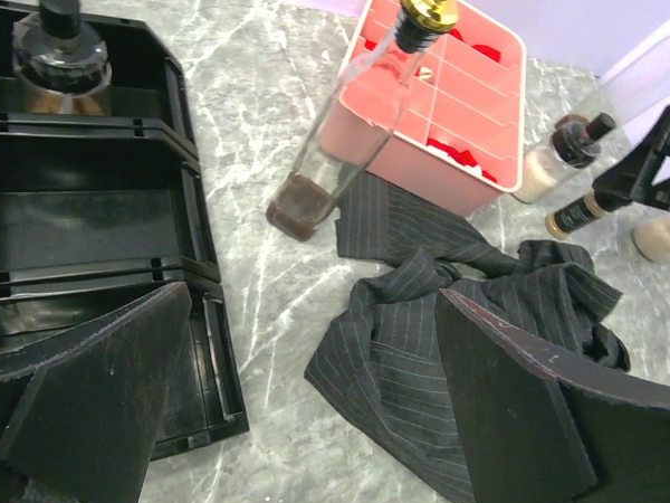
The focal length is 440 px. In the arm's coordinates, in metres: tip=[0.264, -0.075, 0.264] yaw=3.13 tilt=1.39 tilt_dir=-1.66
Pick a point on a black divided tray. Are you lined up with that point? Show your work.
Black divided tray: pixel (13, 316)
Spot straight below the gripper: (213, 396)
Error right in the image: about -0.141 m
Error up in the image: about 0.039 m
Image right, in the arm's axes = (cos(yaw), sin(yaw)) = (cos(3.13), sin(3.13)) = (-1.000, 0.012)
Image up, in the arm's axes = (-sin(yaw), cos(yaw)) = (-0.012, -1.000)
Move = error right * image right + error up * image up = -0.141 * (-1.000, 0.012) + 0.039 * (-0.012, -1.000) = (0.141, -0.041) m
New position = tip + move = (0.264, -0.075) + (0.141, -0.041) = (0.405, -0.116) m
Distance to move = sqrt(0.141^2 + (-0.041)^2) = 0.147 m
Lined up (within 0.02 m)? 0.147 >= 0.02, so no
